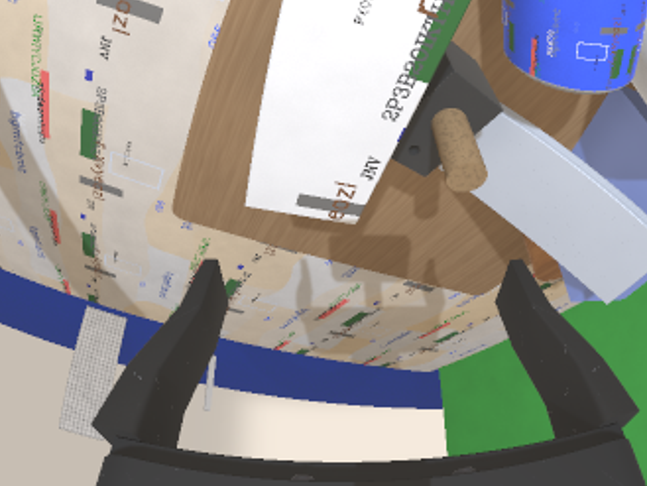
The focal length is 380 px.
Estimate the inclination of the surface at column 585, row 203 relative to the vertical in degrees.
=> 45
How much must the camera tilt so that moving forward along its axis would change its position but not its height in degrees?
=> 34
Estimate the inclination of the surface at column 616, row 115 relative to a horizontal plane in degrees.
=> 90
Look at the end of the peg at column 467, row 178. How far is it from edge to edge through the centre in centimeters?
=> 2
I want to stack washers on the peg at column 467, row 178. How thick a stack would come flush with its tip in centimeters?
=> 4
